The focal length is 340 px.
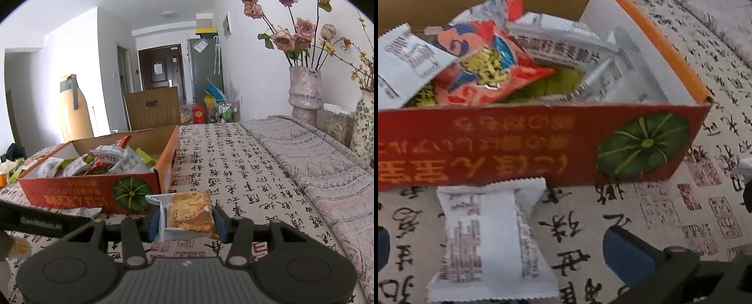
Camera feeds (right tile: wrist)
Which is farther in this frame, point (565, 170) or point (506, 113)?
point (565, 170)

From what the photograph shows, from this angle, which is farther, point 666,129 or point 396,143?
point 666,129

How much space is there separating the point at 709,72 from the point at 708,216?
8.25 inches

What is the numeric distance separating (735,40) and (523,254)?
42.9cm

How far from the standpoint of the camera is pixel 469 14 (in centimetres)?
23.7

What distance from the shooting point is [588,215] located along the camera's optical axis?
203 millimetres

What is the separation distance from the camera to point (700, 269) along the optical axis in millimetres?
91

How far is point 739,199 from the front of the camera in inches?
9.13

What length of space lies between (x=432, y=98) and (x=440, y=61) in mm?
23

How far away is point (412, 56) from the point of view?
190 mm

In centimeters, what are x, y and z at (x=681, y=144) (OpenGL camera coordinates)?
(7.3, 0.5, -20.3)

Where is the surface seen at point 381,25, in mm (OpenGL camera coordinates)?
(-194, 140, -313)

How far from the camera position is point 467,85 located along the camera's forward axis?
0.190 metres

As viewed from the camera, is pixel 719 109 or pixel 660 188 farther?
pixel 719 109

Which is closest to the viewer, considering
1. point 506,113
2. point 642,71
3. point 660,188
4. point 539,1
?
point 506,113

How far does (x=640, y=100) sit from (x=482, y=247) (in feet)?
0.419

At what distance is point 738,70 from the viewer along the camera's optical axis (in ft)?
1.262

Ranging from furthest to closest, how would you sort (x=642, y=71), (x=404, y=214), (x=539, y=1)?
(x=539, y=1)
(x=642, y=71)
(x=404, y=214)

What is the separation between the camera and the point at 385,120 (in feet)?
0.469

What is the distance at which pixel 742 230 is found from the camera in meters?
0.212

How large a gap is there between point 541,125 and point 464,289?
0.283 feet

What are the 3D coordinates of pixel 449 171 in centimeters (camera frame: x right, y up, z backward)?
(-6.4, -1.1, -18.1)

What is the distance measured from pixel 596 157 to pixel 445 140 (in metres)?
0.085
